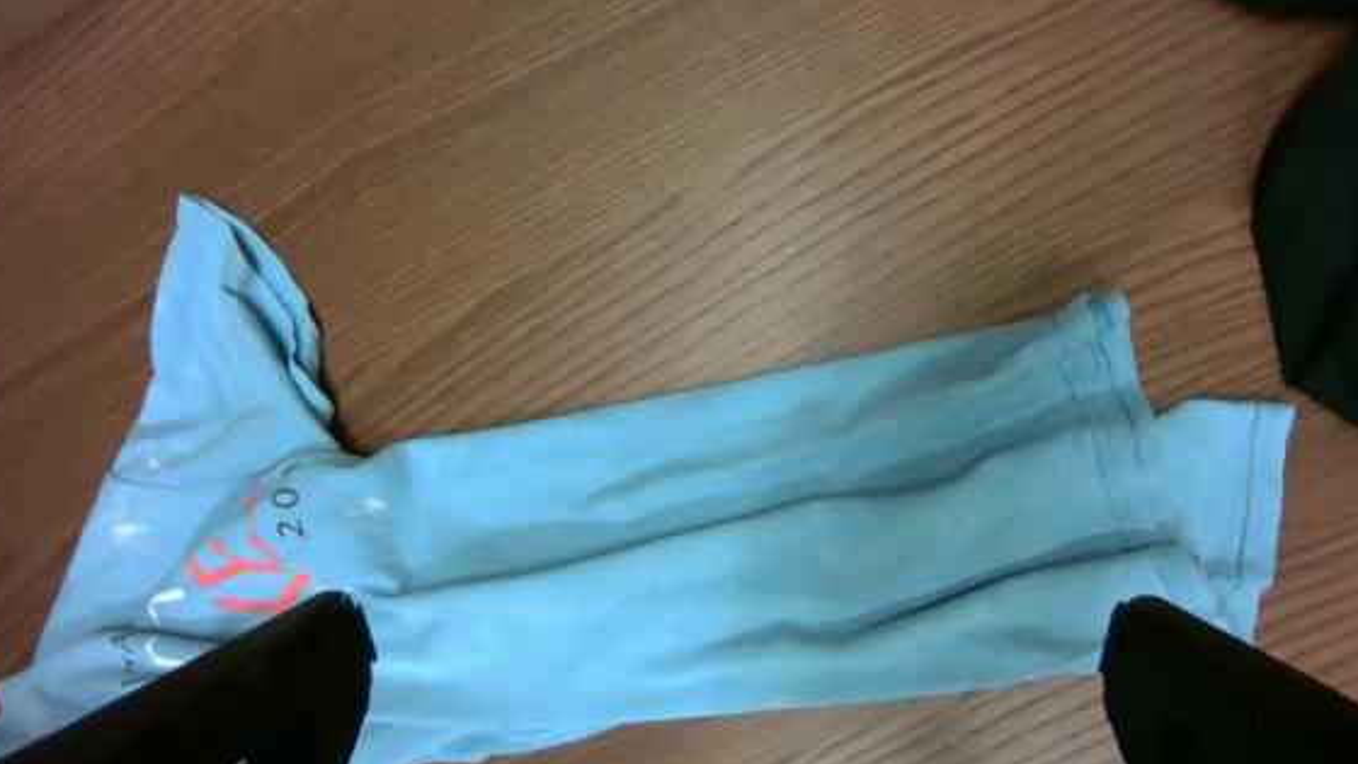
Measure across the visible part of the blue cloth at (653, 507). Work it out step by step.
Actual size ≈ 60.9 cm
Endpoints: (102, 483), (1274, 535)
Apparent size = √((1274 - 102)² + (535 - 483)²) = 1173 px
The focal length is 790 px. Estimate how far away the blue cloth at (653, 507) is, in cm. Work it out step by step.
Depth = focal length · actual size / apparent size = 790 · 60.9 / 1173 = 41.0 cm
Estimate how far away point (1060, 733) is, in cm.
38.4
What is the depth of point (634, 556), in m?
0.396
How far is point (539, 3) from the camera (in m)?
0.406
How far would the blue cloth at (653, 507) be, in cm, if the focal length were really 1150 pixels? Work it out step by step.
Depth = focal length · actual size / apparent size = 1150 · 60.9 / 1173 = 59.7 cm
